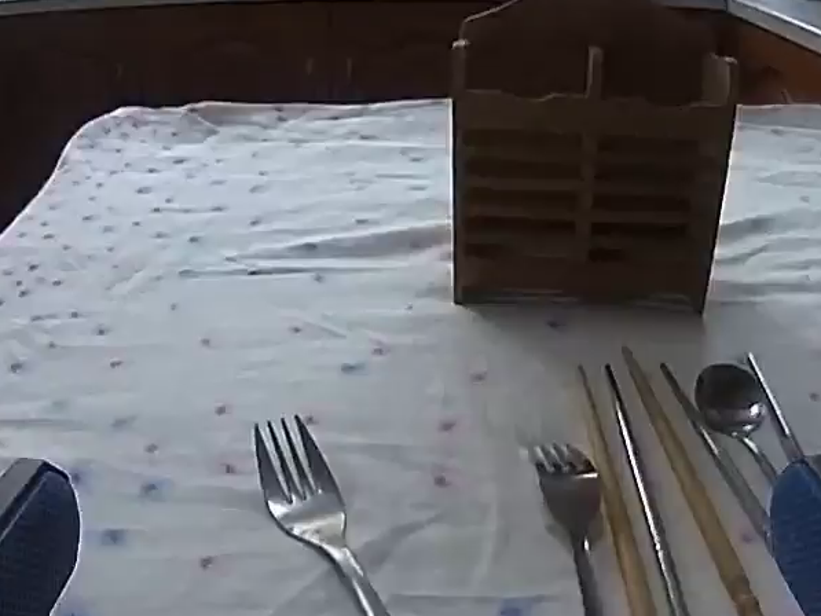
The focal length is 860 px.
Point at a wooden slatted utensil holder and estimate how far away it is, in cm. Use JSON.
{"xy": [586, 175], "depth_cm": 46.7}
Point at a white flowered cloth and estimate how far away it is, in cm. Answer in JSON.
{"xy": [208, 271], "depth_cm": 52.4}
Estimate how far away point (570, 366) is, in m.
0.43
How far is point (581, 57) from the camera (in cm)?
50.2
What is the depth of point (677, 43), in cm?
49.4
